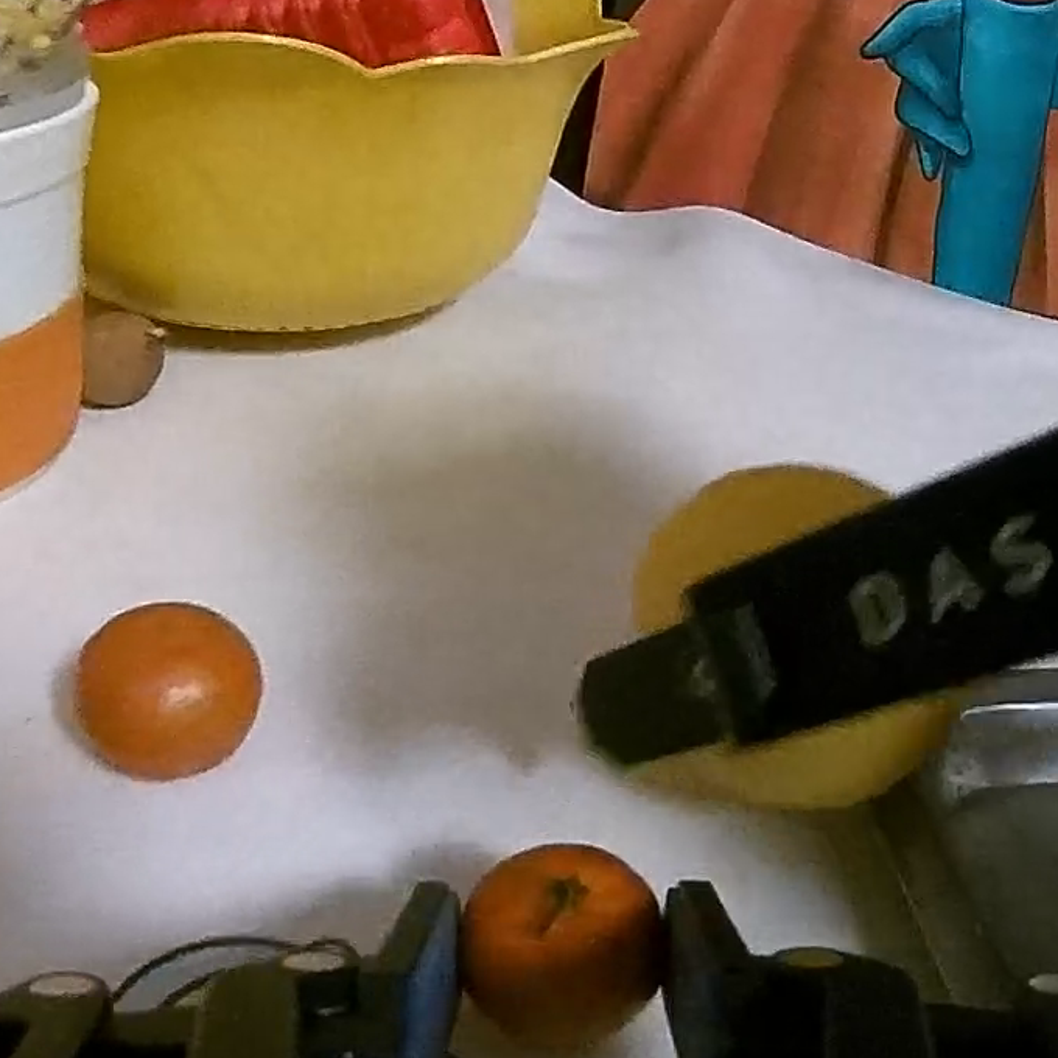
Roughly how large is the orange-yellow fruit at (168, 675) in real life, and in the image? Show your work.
True span ≈ 3.0 cm
Edge pixels: (168, 604), (168, 780)
Apparent span = 780 - 604 = 176 px
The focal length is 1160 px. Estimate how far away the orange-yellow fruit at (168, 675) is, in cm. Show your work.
Distance = focal length × true span / apparent span = 1160 × 3.0 / 176 = 19.8 cm
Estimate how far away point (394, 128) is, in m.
0.264
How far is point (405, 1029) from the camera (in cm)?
10.7
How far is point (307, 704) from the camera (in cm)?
21.6
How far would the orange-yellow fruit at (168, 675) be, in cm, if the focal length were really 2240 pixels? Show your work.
Distance = focal length × true span / apparent span = 2240 × 3.0 / 176 = 38.2 cm
